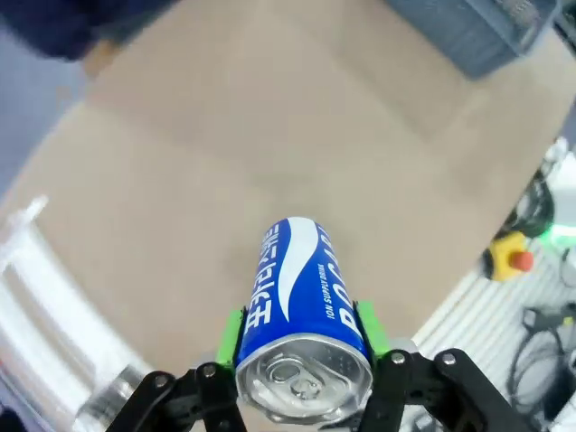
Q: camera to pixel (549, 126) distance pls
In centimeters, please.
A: 43.2 cm
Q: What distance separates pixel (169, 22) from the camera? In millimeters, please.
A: 414 mm
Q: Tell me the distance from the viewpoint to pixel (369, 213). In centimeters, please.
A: 41.1 cm
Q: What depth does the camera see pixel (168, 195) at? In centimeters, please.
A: 40.0 cm
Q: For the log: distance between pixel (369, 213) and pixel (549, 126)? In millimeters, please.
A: 390 mm
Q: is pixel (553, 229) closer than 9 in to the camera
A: no
